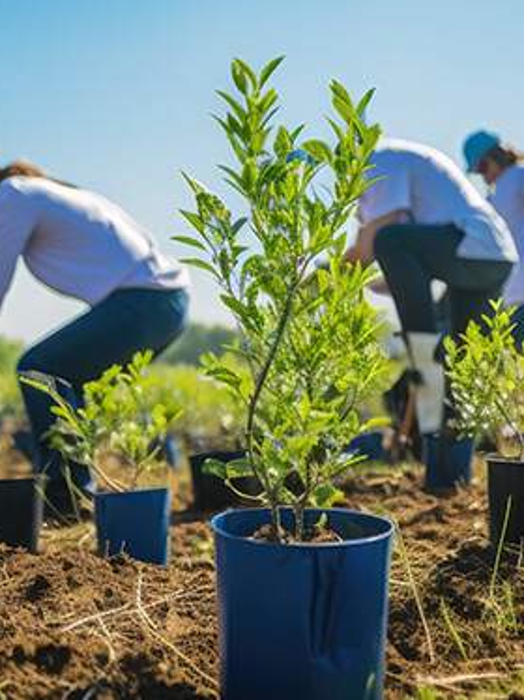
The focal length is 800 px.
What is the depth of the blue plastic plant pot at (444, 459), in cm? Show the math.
Endpoints: (445, 433), (445, 493)
Real size ≈ 29.9 cm
Size in the image = 493 - 433 = 60 px
Depth = focal length · real size / size in the image = 800 · 29.9 / 60 = 398.7 cm
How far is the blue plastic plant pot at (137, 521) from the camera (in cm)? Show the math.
Endpoints: (150, 487), (150, 564)
Real size ≈ 27.6 cm
Size in the image = 564 - 487 = 77 px
Depth = focal length · real size / size in the image = 800 · 27.6 / 77 = 286.8 cm
